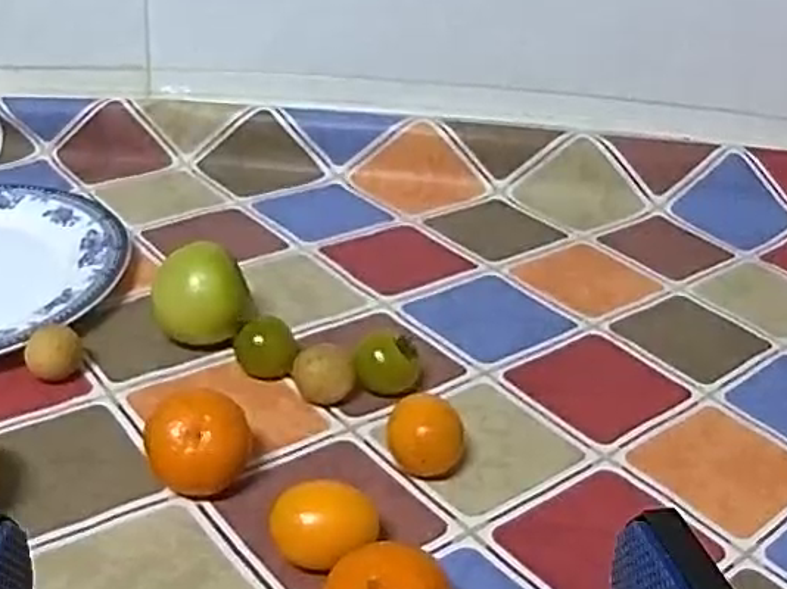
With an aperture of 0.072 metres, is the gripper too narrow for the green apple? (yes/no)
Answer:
No
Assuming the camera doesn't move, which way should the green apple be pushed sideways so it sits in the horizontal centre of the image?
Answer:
right
